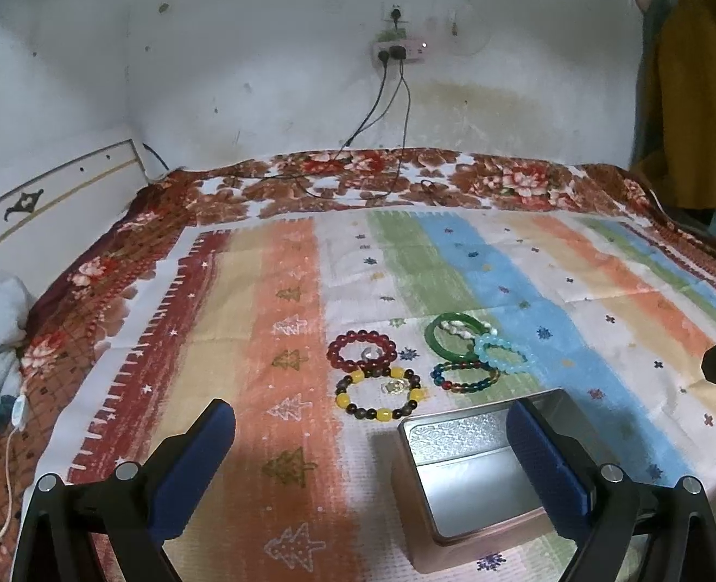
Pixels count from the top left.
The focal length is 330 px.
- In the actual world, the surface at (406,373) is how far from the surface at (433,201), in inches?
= 24.8
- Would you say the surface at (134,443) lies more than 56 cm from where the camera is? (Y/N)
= N
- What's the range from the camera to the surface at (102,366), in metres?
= 0.328
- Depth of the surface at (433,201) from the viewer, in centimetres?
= 85.4
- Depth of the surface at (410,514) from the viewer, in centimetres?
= 17.6
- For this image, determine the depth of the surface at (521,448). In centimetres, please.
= 9.2
